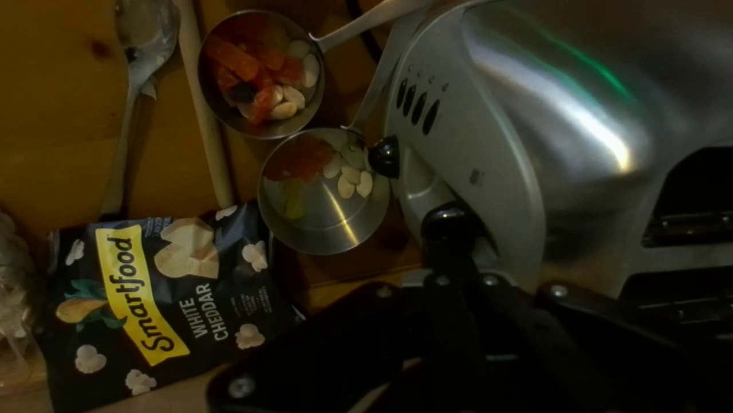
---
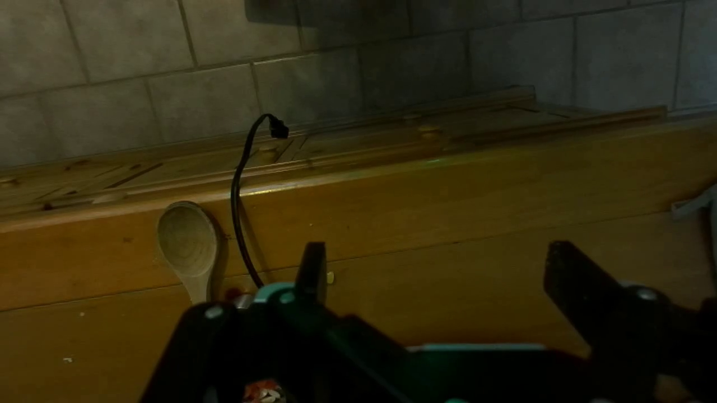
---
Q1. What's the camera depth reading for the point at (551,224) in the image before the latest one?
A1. 0.145 m

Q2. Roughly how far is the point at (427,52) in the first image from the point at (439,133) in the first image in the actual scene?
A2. 0.054 m

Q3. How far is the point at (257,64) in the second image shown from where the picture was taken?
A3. 0.728 m

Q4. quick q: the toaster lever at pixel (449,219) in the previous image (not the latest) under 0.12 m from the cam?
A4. no

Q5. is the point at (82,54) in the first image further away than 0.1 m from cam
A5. yes

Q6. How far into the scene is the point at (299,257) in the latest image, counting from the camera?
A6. 0.405 m

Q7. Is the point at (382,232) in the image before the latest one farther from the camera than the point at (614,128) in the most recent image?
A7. no

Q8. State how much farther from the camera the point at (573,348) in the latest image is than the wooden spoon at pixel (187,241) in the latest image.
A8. 0.059 m

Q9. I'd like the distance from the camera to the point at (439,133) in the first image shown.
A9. 0.184 m

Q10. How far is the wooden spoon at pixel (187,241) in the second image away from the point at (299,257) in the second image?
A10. 0.106 m

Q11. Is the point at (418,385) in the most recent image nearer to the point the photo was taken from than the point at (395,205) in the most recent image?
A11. yes

